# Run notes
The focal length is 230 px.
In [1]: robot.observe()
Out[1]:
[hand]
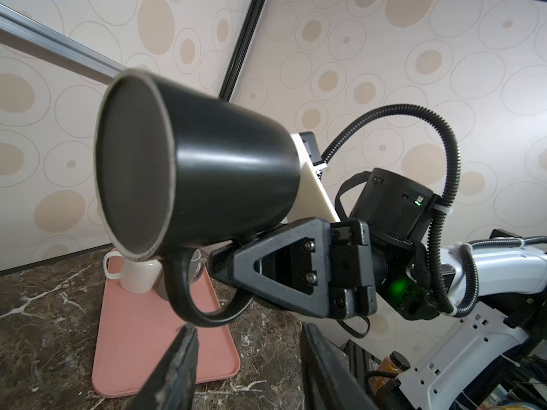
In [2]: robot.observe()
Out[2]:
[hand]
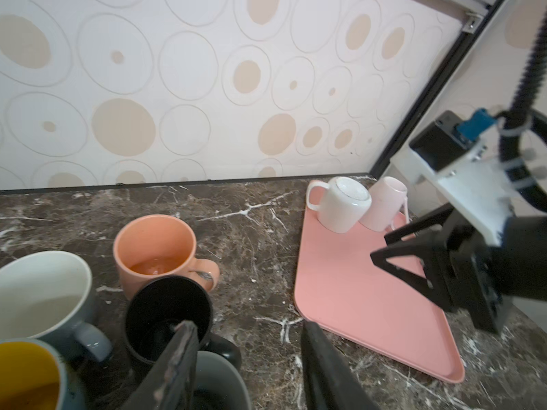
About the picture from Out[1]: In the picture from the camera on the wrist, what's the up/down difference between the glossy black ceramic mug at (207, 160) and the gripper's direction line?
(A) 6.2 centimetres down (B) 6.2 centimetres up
(B)
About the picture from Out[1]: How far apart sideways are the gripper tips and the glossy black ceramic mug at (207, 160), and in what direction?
1.5 centimetres left
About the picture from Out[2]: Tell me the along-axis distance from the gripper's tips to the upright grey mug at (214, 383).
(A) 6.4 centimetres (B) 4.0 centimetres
(A)
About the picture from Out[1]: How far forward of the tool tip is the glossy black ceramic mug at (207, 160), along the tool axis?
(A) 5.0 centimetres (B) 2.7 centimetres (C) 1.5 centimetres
(B)
